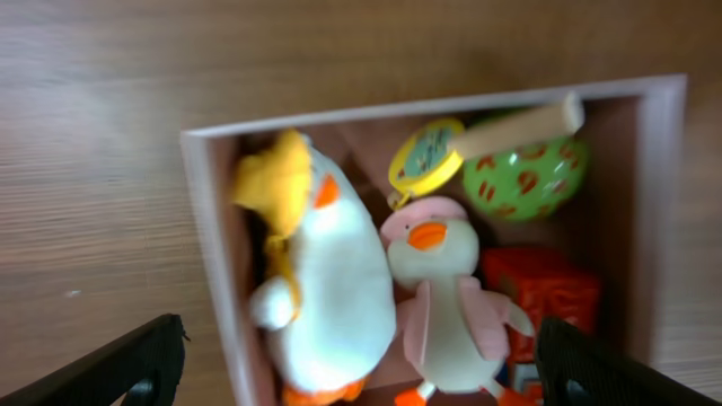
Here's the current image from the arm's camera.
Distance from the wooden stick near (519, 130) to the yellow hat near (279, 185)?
approximately 0.111 m

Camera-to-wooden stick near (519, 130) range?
approximately 0.159 m

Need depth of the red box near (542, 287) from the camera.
approximately 0.183 m

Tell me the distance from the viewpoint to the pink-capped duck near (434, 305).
approximately 0.182 m

